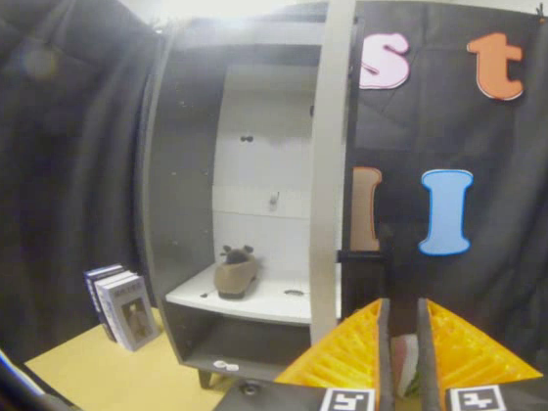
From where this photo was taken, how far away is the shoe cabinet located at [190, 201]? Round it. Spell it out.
Seventy-three centimetres.

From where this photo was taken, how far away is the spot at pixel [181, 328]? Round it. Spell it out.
Sixty-five centimetres.

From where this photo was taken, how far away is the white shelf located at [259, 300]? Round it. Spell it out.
Sixty-one centimetres.

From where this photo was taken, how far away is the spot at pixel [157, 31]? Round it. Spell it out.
One hundred thirteen centimetres.

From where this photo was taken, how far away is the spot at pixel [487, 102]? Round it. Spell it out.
Sixty-eight centimetres.

